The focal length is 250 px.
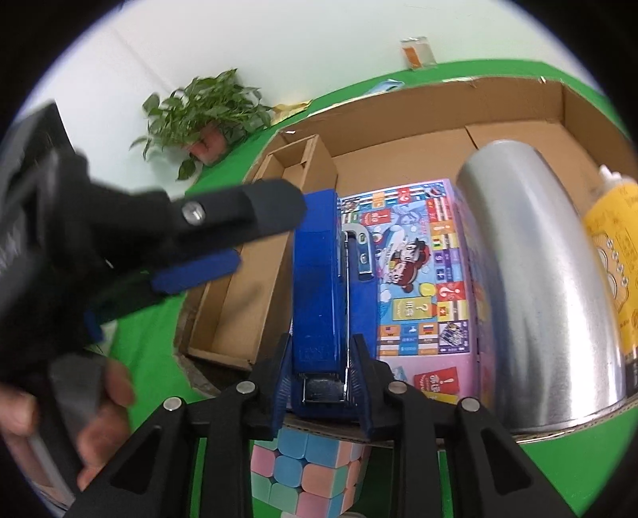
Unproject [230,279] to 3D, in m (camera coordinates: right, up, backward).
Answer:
(-0.084, -0.005, -0.217)

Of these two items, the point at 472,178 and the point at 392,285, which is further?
the point at 392,285

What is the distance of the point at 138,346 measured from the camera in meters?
0.359

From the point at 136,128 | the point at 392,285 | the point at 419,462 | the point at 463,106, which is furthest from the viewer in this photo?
the point at 136,128

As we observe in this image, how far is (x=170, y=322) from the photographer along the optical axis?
13.03 inches

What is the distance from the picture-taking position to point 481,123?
0.744 ft

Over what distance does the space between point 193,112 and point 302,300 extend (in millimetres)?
744

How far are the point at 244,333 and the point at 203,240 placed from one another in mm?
116

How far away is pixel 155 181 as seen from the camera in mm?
656

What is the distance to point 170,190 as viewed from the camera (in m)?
0.714

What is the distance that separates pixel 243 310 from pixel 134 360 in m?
0.360

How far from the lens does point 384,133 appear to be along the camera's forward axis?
0.945 feet

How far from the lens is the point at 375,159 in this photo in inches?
11.25

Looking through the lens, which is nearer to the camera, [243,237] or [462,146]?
[243,237]

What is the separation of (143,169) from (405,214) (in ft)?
2.785

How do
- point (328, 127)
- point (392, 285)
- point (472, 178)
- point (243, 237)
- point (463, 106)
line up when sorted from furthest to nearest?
point (328, 127)
point (463, 106)
point (392, 285)
point (472, 178)
point (243, 237)

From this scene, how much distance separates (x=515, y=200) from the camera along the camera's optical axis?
86 mm

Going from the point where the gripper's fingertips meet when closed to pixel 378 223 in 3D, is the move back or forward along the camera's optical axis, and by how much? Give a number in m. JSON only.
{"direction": "forward", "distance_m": 0.052}

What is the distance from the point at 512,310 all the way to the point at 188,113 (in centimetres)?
83.5

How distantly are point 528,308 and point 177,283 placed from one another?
15.6 centimetres

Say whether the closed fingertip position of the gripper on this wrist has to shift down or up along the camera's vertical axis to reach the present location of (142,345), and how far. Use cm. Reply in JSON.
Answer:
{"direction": "down", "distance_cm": 9.4}

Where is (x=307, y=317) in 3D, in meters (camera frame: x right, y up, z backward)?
(-0.007, -0.024, -0.133)

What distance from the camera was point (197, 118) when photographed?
564mm

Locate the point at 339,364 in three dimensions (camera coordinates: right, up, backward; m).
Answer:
(0.009, -0.045, -0.118)

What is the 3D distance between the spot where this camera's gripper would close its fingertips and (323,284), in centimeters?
3.2

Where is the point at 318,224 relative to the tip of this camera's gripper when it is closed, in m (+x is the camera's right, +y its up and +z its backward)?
(-0.003, 0.069, -0.024)

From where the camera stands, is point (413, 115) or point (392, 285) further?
point (413, 115)
